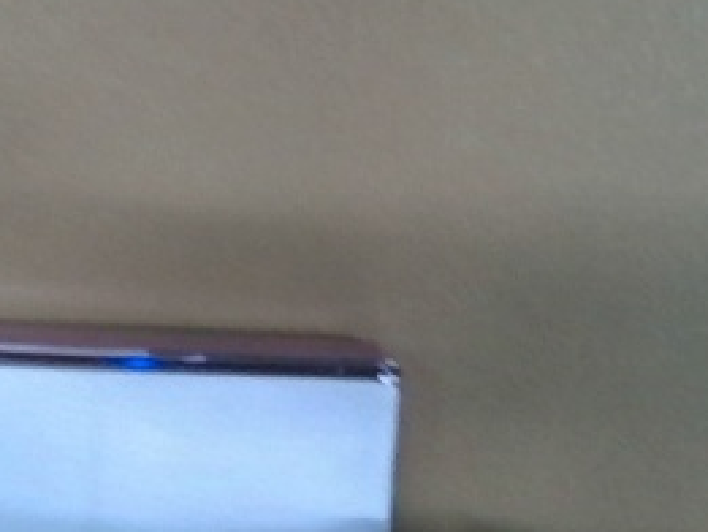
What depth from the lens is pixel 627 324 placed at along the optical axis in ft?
0.577

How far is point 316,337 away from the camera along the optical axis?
17.0 centimetres

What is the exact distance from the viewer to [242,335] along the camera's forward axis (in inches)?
6.63

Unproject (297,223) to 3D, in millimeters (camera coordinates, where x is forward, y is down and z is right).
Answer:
(167, -7, -9)

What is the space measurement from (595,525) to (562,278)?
0.042m

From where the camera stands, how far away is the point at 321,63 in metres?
0.162

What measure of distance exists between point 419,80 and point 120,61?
0.046 metres

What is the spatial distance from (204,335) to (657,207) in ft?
0.242

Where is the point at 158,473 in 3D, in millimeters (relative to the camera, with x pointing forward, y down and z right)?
(157, 31, -29)

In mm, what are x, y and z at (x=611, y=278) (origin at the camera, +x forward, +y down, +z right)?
(174, 2, 40)

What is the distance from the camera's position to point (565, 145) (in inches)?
6.66

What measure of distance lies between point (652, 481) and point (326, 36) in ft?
0.293

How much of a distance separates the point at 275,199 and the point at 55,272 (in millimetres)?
37

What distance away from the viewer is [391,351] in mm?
173

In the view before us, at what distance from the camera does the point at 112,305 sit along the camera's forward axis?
16.6cm

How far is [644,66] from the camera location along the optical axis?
6.62 inches

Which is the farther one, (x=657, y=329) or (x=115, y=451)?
(x=657, y=329)

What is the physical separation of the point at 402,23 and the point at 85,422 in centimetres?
7.7

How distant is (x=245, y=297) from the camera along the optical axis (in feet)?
0.552
